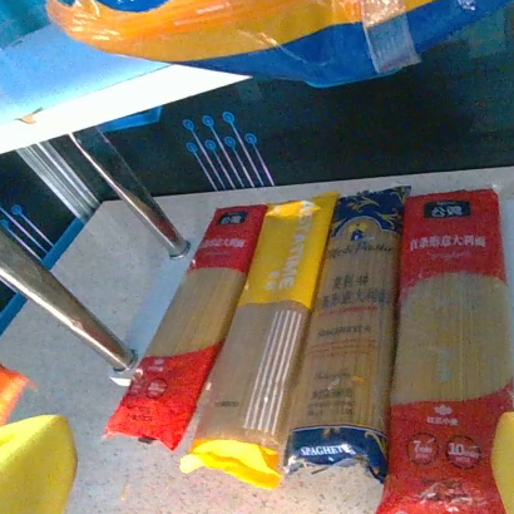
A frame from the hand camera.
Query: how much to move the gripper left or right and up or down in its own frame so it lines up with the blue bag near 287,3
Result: To center the blue bag near 287,3 on the tool axis, the gripper moves 0.1 inches to the right and 3.0 inches up.
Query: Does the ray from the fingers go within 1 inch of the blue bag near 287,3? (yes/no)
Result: no
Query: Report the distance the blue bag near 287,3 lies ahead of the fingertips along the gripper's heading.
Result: For the fingertips to be even with the blue bag near 287,3, the arm must advance 3.1 inches.
